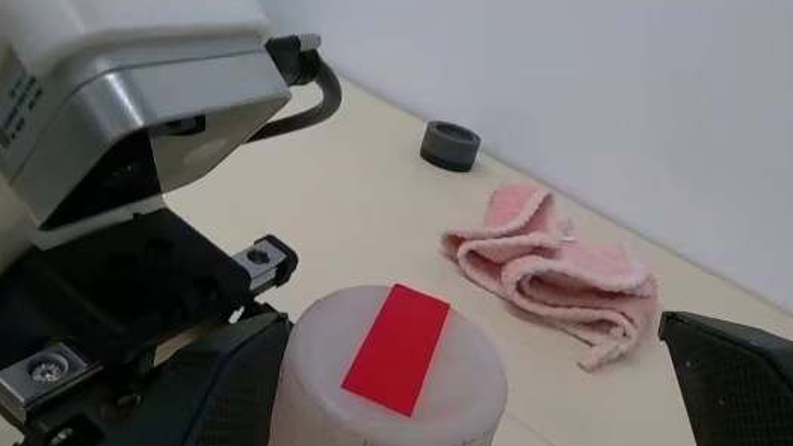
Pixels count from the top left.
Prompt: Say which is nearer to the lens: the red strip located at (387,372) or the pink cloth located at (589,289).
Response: the red strip

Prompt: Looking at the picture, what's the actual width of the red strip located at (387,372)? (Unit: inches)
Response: 0.5 in

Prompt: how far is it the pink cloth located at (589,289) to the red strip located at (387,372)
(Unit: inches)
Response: 15.3 in

